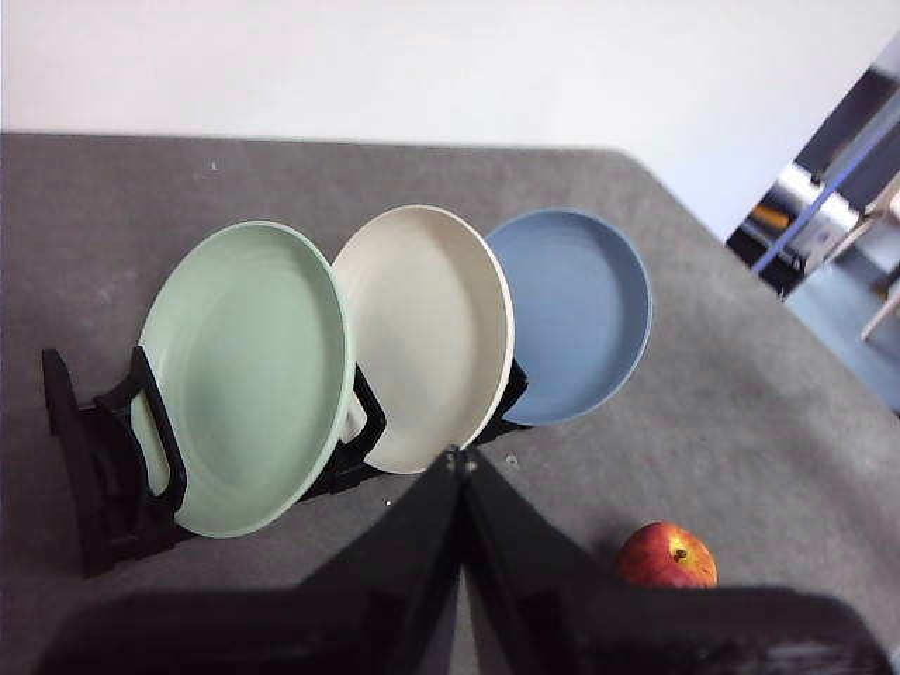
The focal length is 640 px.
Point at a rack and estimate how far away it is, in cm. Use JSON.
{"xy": [99, 466], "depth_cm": 41.7}
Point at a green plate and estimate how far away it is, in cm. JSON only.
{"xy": [246, 371], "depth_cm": 41.6}
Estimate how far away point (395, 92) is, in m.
0.791
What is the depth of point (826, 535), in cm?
66.9
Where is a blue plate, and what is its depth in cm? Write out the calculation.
Pixel: (570, 314)
Endpoints: (563, 210), (584, 414)
Apparent size = √((584 − 563)² + (414 − 210)²) = 205 px
Real size ≈ 18.2 cm
Distance from the camera = focal length × real size / apparent size = 640 × 18.2 / 205 = 56.8 cm
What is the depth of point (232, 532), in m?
0.362
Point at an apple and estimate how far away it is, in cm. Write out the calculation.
Pixel: (668, 558)
Endpoints: (618, 554), (712, 554)
Apparent size = 712 − 618 = 94 px
Real size ≈ 7.2 cm
Distance from the camera = focal length × real size / apparent size = 640 × 7.2 / 94 = 49.0 cm
